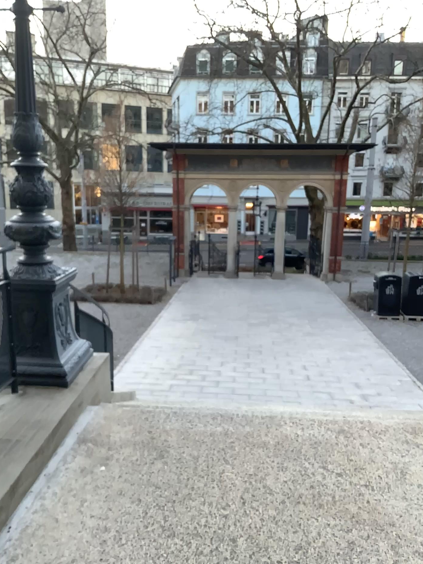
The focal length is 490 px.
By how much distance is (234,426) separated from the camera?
3.23 meters

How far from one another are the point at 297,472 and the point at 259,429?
51 centimetres

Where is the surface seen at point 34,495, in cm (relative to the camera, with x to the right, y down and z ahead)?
(-90, 109, 249)

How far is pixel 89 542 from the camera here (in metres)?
2.19

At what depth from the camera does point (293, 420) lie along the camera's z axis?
132 inches

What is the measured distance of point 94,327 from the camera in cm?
478

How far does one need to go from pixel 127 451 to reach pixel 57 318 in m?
1.18

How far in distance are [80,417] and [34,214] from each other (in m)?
1.45

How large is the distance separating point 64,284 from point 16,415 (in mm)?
1052

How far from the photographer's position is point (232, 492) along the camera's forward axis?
8.36 ft

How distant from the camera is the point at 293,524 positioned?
233 cm

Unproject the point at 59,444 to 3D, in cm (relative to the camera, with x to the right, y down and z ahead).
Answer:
(-91, 98, 293)

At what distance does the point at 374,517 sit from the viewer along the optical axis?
2.37 metres

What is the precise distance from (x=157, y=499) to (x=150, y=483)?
0.46 ft

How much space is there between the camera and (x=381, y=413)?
349cm

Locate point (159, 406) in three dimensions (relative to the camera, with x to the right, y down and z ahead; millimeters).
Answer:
(-372, 892, 3484)

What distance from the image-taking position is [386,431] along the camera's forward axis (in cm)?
321

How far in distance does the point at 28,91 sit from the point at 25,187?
2.10 feet
